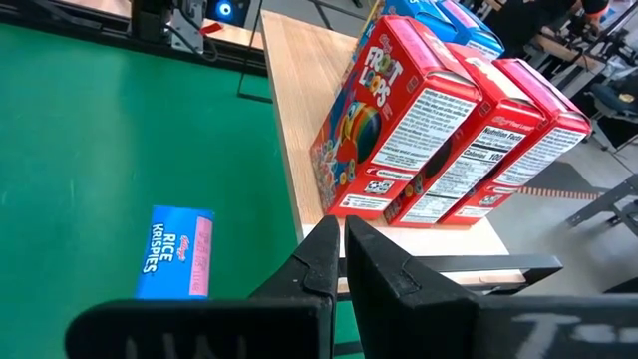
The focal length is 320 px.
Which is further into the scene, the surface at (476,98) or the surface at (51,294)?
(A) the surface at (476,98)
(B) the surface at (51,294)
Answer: B
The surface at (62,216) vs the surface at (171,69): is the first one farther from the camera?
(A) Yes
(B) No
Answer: B
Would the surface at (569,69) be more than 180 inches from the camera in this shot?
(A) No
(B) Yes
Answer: A
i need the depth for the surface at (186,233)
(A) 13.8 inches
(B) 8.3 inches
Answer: B
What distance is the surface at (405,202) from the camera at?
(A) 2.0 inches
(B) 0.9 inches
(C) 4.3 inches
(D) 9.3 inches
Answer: D
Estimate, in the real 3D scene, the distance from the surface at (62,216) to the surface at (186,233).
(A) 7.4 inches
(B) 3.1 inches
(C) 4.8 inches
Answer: A
